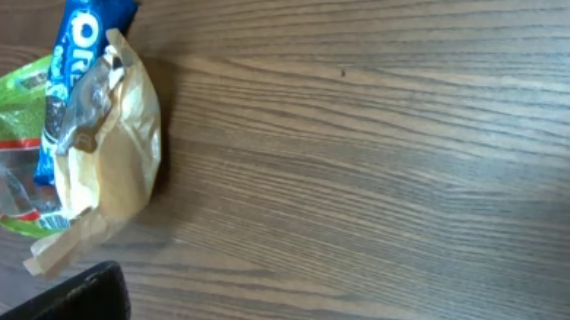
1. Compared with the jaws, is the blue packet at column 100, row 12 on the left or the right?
Left, no doubt.
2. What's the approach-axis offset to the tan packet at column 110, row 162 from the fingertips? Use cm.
Approx. 24.4 centimetres.
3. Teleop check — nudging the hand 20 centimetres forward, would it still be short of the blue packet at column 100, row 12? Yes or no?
yes
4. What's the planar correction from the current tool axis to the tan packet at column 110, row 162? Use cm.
You'd move 19.0 centimetres left and 11.5 centimetres down.
